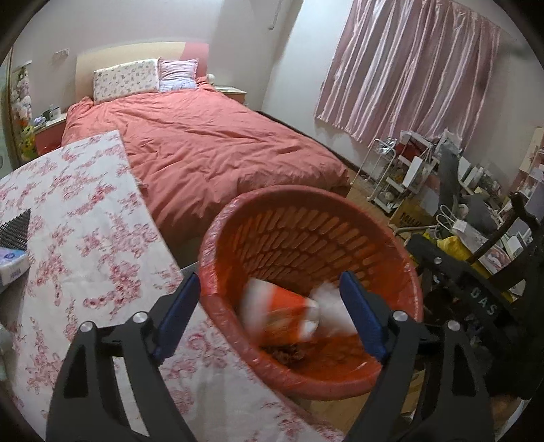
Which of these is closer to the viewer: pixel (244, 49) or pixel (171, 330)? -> Pixel (171, 330) sits closer.
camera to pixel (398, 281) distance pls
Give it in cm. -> Approximately 24.3cm.
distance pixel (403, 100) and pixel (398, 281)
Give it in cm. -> roughly 209.3cm
